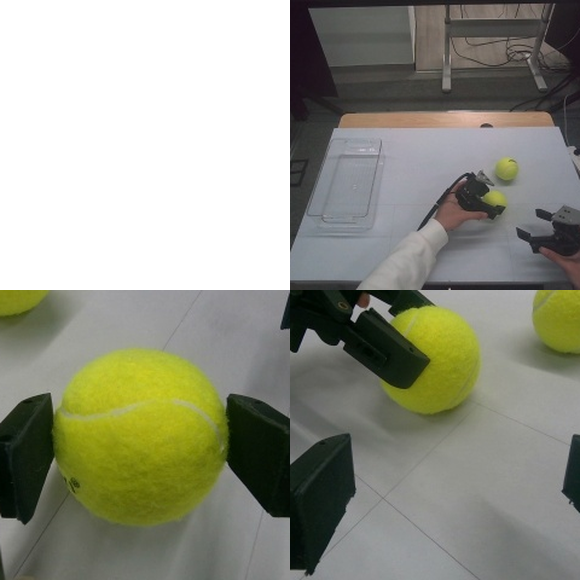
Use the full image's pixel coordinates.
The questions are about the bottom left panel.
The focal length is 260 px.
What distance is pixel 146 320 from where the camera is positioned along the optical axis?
0.182 meters

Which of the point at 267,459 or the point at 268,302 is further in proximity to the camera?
the point at 268,302

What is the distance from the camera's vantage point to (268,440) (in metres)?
0.083

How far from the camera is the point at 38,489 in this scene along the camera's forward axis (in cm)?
8.5

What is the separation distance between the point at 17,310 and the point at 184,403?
0.384ft

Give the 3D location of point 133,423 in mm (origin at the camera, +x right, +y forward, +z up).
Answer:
(-3, 67, 3)

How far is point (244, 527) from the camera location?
0.460ft

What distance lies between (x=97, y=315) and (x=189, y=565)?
0.513ft

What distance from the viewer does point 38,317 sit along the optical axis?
0.156m

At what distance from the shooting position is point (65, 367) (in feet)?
0.482

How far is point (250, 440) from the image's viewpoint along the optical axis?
0.295 ft

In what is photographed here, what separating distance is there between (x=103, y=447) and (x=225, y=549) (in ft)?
0.318

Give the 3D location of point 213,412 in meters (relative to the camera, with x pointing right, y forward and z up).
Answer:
(0.019, 0.078, 0.006)

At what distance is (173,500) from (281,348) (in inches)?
7.41

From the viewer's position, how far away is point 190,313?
198 mm

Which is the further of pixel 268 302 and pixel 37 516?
pixel 268 302

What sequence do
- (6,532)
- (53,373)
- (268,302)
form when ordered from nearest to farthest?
(6,532)
(53,373)
(268,302)

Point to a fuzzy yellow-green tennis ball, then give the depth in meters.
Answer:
[140, 434], 0.066 meters
